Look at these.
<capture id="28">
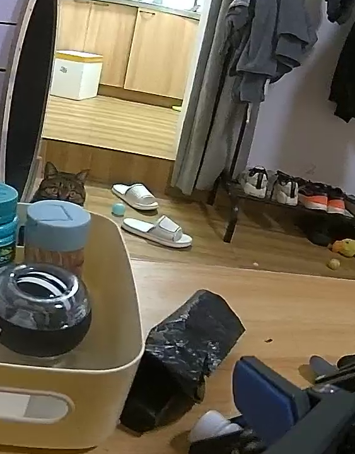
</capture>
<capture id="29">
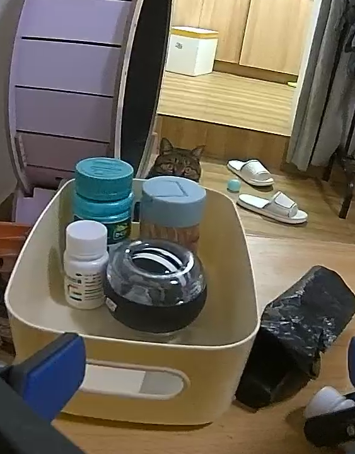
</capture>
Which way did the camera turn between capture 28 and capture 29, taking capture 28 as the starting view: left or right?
Left

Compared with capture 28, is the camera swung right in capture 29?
No

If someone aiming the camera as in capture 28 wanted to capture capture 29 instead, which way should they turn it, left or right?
Left

